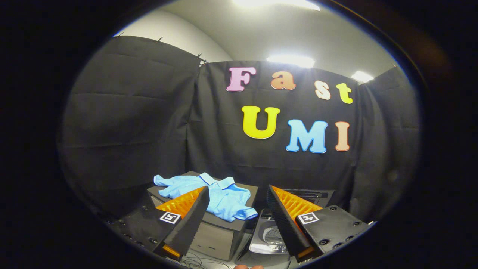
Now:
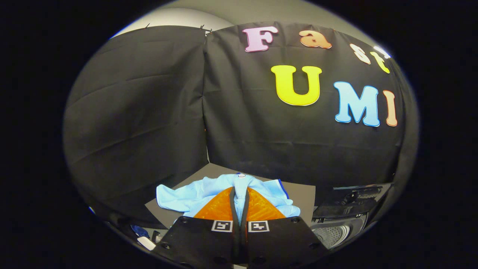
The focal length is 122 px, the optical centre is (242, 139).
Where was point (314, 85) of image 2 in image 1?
[272, 123]
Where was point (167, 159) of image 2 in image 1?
[153, 168]
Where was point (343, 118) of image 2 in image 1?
[292, 148]
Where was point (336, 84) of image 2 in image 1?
[290, 122]
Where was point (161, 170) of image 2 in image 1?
[146, 175]
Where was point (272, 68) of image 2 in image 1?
[243, 108]
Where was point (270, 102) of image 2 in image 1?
[237, 134]
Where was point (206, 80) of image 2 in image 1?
[192, 110]
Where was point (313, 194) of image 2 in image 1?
[255, 191]
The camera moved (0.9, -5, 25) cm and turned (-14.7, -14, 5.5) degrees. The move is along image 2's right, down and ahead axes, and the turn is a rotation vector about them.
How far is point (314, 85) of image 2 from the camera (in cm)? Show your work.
Same point in image 1: (272, 123)
Lens distortion: too large to triangulate
Estimated depth ≈ 58.5 cm
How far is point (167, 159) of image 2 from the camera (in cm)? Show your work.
Same point in image 1: (153, 168)
Lens distortion: too large to triangulate
Estimated depth ≈ 66.5 cm
